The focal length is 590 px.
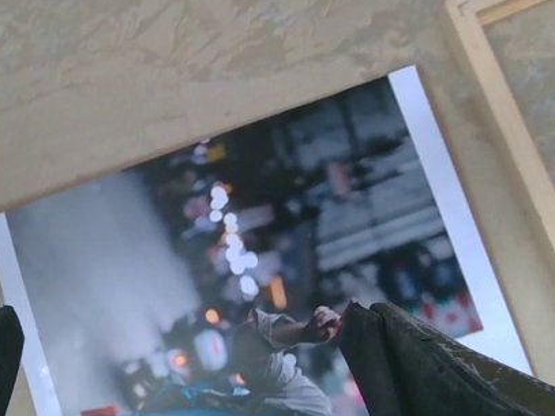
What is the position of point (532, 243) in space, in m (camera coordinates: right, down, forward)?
(0.151, 0.021, 0.365)

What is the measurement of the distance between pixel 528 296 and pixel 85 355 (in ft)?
0.903

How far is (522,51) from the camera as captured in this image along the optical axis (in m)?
0.380

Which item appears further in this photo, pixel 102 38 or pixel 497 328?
pixel 102 38

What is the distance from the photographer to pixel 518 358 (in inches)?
14.02

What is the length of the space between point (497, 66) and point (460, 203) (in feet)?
0.289

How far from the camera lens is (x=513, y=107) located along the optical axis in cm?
37.2

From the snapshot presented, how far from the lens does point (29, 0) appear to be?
1.306ft

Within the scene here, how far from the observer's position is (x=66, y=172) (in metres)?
0.383

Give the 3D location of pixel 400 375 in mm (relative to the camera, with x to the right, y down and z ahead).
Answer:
(25, 35, 126)

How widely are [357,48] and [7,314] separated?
11.91 inches

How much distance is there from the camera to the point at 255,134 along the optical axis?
0.377 m

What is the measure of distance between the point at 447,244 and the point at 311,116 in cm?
11.5

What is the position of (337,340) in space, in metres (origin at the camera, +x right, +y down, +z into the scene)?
(0.036, 0.081, 0.362)

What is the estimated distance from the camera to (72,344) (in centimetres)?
36.7

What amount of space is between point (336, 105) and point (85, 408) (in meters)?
0.251

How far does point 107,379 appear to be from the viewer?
364 mm

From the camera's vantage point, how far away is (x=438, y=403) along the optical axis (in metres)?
0.105

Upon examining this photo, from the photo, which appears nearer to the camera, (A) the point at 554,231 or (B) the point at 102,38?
(A) the point at 554,231

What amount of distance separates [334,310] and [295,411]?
6.6 centimetres

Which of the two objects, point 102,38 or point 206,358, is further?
point 102,38
